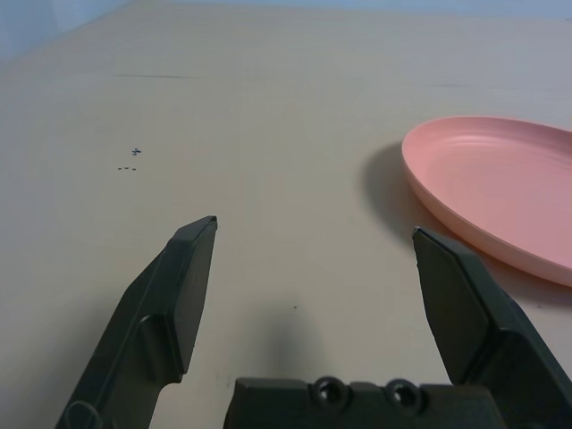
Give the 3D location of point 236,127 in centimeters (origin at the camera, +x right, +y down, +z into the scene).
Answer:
(-4.7, -8.4, 33.1)

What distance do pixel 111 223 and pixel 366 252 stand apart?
0.17 meters

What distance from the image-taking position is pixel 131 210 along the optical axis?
24.2 cm

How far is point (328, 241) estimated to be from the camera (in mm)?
224

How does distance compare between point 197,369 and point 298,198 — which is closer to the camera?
point 197,369

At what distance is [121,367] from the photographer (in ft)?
0.22

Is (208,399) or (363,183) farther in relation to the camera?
(363,183)

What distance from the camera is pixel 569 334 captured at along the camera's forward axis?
17.8 centimetres

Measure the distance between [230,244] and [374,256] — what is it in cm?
8.9

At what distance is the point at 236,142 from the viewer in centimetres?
31.1

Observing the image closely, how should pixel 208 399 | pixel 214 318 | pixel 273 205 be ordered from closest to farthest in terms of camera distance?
pixel 208 399 → pixel 214 318 → pixel 273 205

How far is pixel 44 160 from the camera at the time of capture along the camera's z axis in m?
0.29

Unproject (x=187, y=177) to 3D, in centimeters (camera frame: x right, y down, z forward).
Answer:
(-7.7, -3.0, 27.3)

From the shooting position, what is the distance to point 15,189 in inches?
10.10

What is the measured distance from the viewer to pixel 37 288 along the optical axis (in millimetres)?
192

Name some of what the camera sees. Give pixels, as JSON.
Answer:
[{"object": "pink plate", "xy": [501, 201]}]

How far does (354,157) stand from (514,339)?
232 mm

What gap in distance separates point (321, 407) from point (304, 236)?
171mm
